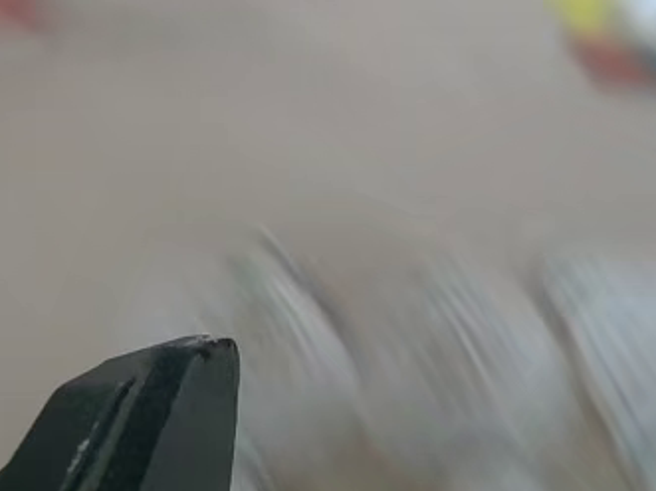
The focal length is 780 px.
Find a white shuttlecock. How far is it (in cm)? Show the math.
Position in the image: (466, 375)
Opposite edges: (364, 374), (559, 350)
Apparent size = √((559 - 364)² + (374 - 350)²) = 196 px
Physical size ≈ 6.5 cm
Distance = focal length × physical size / apparent size = 780 × 6.5 / 196 = 25.9 cm
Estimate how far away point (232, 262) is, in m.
0.270
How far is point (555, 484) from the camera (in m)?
0.221
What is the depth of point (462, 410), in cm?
23.7
